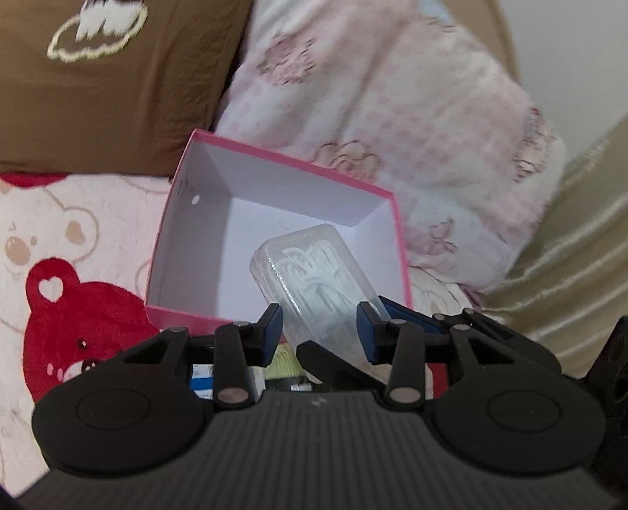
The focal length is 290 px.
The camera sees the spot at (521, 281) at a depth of 75.6 cm.
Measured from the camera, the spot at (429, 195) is 44.3 cm away.
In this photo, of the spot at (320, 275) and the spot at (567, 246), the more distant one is the spot at (567, 246).
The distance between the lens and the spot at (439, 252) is 48.4 cm.
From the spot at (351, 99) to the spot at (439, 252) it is 29.9 cm.
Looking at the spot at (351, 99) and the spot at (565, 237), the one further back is the spot at (565, 237).
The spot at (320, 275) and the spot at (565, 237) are 85.3 cm apart.
